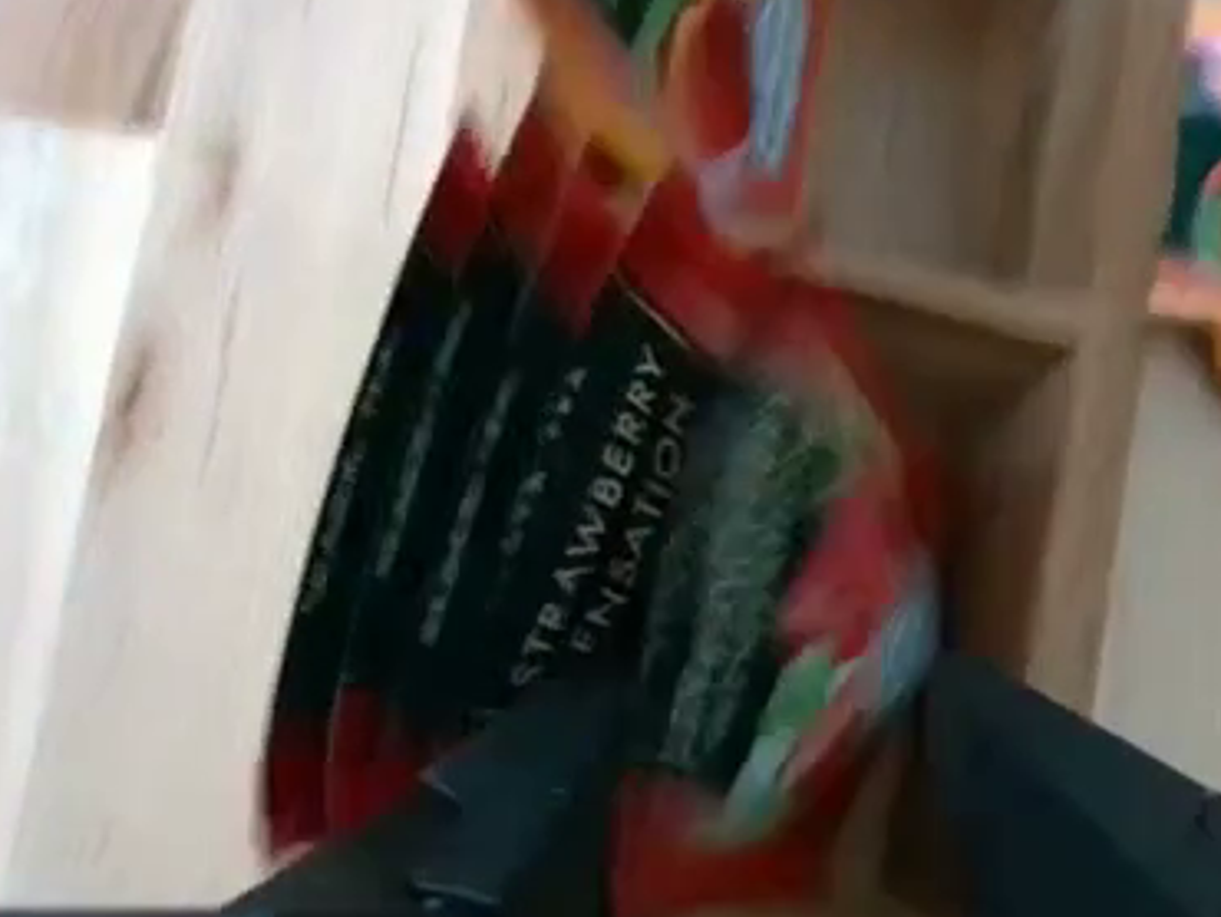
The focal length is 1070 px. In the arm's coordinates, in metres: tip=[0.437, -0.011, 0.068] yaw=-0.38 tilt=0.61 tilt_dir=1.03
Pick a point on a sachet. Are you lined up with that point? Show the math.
Sachet: pixel (777, 592)
Spot straight below the gripper: (786, 713)
Error right in the image ≈ -0.002 m
Error up in the image ≈ 0.013 m
Image right, in the arm's axes = (cos(yaw), sin(yaw)) = (cos(-0.38), sin(-0.38)) = (0.929, -0.371)
Image up, in the arm's axes = (-sin(yaw), cos(yaw)) = (0.371, 0.929)
Move = error right × image right + error up × image up = -0.002 × (0.929, -0.371) + 0.013 × (0.371, 0.929) = (0.003, 0.013) m
Goal = tip + move = (0.437, -0.011) + (0.003, 0.013) = (0.440, 0.002) m
Distance to move = √(0.003² + 0.013²) = 0.013 m
Lined up (within 0.02 m)? 0.013 < 0.02, so yes
